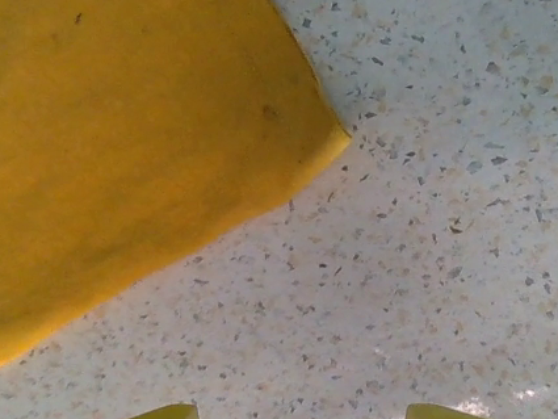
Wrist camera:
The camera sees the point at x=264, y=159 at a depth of 154 millimetres.
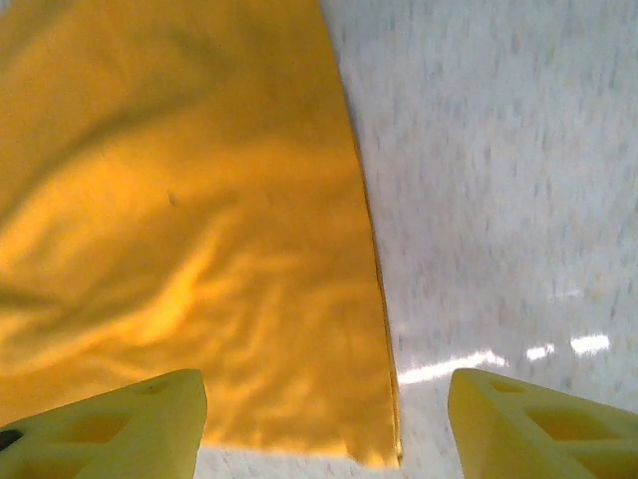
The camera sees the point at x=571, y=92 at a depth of 157 millimetres.
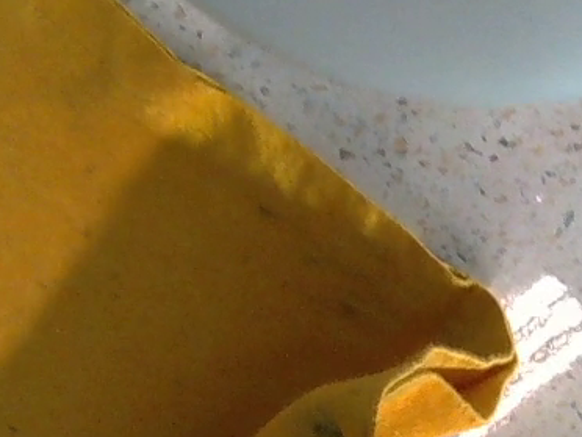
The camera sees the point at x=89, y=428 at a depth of 186 millimetres.
